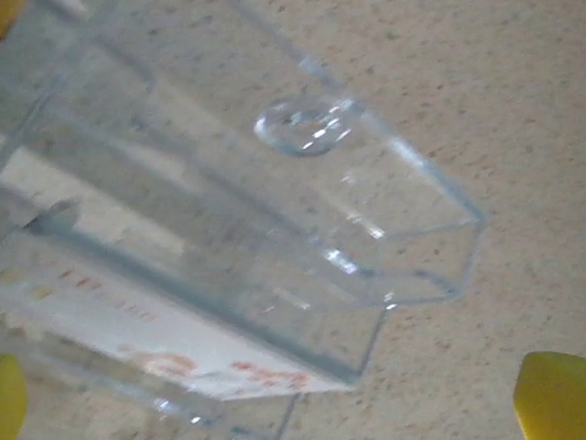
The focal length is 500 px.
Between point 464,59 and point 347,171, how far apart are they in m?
0.122

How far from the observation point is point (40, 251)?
0.293ft

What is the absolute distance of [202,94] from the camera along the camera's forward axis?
192mm

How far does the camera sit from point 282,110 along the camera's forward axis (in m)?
0.216

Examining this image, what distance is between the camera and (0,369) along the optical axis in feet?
0.280

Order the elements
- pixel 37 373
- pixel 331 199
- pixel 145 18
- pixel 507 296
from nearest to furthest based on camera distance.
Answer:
pixel 37 373
pixel 145 18
pixel 331 199
pixel 507 296

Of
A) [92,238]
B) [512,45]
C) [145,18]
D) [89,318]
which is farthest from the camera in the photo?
[512,45]

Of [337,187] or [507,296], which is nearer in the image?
[337,187]

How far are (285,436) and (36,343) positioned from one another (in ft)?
0.355

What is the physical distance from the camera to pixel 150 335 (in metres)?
0.118

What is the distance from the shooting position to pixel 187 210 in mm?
187

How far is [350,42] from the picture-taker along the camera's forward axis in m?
0.242

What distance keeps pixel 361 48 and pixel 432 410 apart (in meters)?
0.188

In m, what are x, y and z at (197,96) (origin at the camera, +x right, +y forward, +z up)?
(-0.037, 0.191, 0.049)

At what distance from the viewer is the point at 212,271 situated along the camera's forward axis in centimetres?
19.2

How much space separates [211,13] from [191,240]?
9.2 centimetres

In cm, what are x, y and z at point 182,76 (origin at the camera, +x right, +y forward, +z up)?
(-4.3, 18.7, 5.5)

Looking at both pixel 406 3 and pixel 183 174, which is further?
pixel 406 3

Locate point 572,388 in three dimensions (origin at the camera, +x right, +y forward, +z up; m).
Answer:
(0.044, 0.082, -0.026)

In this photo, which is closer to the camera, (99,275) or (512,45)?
(99,275)

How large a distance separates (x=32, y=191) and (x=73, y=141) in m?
0.021

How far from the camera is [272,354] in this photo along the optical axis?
0.114 m

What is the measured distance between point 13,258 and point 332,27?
18.8cm
